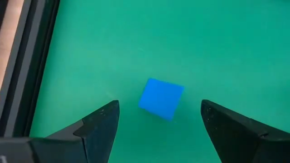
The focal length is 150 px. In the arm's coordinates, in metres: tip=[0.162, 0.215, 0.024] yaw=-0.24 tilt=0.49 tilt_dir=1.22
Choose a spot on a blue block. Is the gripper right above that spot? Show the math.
Blue block: at (160, 98)
Going straight down, the gripper lands at: (156, 107)
Error right in the image ≈ 0.003 m
Error up in the image ≈ 0.008 m
Image right, in the arm's axes = (cos(yaw), sin(yaw)) = (cos(-0.24), sin(-0.24)) = (0.971, -0.238)
Image up, in the arm's axes = (-sin(yaw), cos(yaw)) = (0.238, 0.971)
Move = error right × image right + error up × image up = 0.003 × (0.971, -0.238) + 0.008 × (0.238, 0.971) = (0.005, 0.007) m
Goal = tip + move = (0.162, 0.215) + (0.005, 0.007) = (0.167, 0.222) m
Length of the move = √(0.005² + 0.007²) = 0.009 m
Lined up (within 0.02 m)? 0.009 < 0.02, so yes
